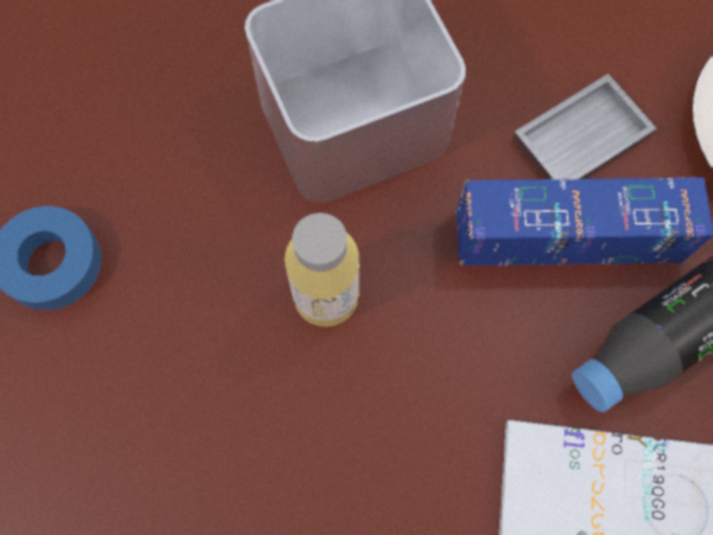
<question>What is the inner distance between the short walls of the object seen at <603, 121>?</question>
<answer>7.6 centimeters</answer>
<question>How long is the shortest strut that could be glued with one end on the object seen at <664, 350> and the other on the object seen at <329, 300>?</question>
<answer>14.4 centimeters</answer>
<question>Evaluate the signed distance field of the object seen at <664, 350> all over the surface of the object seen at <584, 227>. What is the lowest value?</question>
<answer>0.8 centimeters</answer>
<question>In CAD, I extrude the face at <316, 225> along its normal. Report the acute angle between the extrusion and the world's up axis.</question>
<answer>0°</answer>
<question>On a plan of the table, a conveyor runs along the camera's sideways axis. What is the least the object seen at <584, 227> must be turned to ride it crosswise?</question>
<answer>89°</answer>
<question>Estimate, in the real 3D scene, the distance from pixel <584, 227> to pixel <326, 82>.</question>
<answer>21.8 centimeters</answer>
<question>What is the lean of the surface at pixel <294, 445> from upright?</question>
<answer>90°</answer>
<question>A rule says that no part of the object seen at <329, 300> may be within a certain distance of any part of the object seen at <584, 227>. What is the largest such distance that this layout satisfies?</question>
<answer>7.1 centimeters</answer>
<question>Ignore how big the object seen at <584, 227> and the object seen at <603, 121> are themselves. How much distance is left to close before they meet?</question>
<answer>1.1 centimeters</answer>
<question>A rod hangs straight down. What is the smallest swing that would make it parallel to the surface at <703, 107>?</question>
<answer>52°</answer>
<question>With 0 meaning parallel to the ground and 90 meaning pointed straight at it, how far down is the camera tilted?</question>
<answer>71°</answer>
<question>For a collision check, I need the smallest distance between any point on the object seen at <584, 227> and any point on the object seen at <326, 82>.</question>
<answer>4.2 centimeters</answer>
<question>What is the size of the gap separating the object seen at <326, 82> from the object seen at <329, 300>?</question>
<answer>4.6 centimeters</answer>
